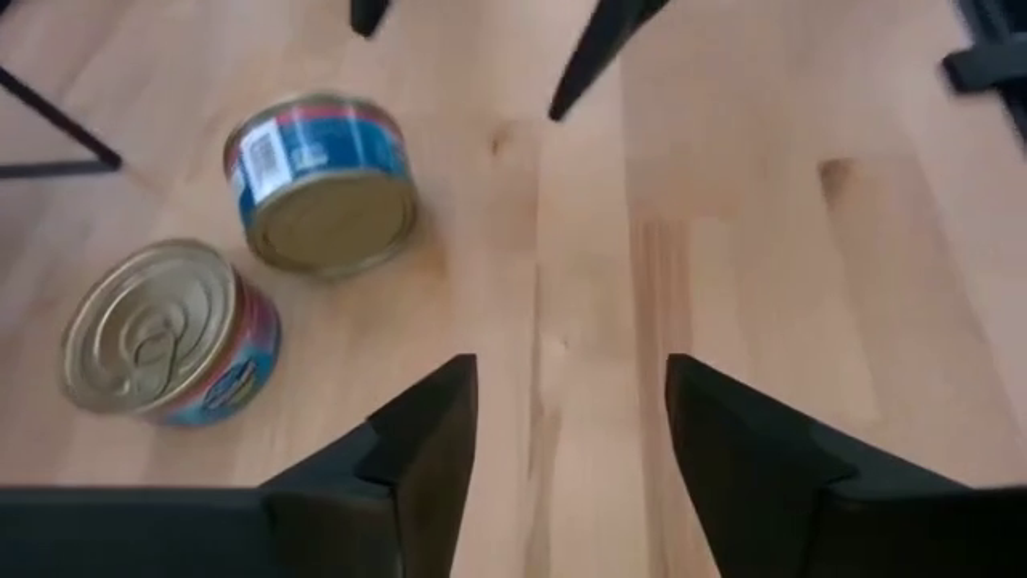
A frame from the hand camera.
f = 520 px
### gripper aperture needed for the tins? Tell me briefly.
74 mm, roughly.

